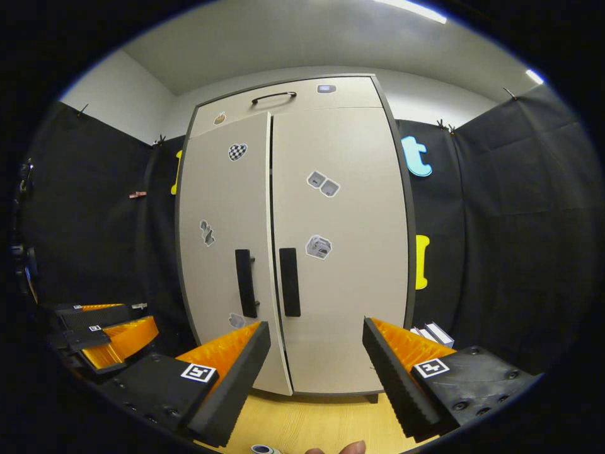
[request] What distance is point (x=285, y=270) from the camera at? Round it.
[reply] 12 inches
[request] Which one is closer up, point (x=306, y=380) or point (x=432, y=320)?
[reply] point (x=306, y=380)
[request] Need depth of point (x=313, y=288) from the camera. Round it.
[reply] 13 inches
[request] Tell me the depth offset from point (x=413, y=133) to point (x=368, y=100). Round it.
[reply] -23 inches
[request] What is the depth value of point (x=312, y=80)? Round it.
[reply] 16 inches
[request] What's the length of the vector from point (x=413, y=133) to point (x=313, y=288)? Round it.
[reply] 46 inches
